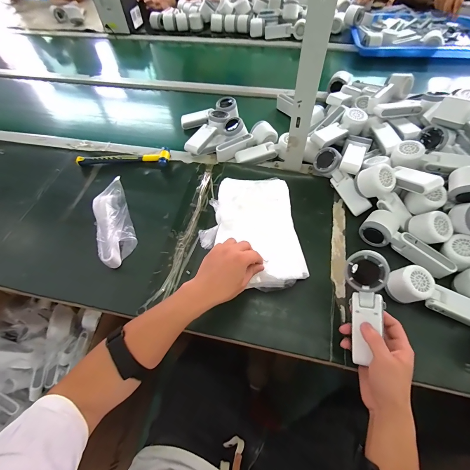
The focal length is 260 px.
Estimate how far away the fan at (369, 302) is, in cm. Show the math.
Opposite edges: (367, 249), (367, 366)
Actual span: about 17.1 cm
Apparent span = 366 - 249 = 117 px
Distance from the camera = focal length * actual span / apparent span = 260 * 17.1 / 117 = 38.0 cm
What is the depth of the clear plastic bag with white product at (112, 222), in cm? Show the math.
Opposite edges: (118, 176), (112, 268)
Actual span: about 19.6 cm
Apparent span = sqrt((118 - 112)^2 + (268 - 176)^2) = 92 px
Distance from the camera = focal length * actual span / apparent span = 260 * 19.6 / 92 = 55.4 cm
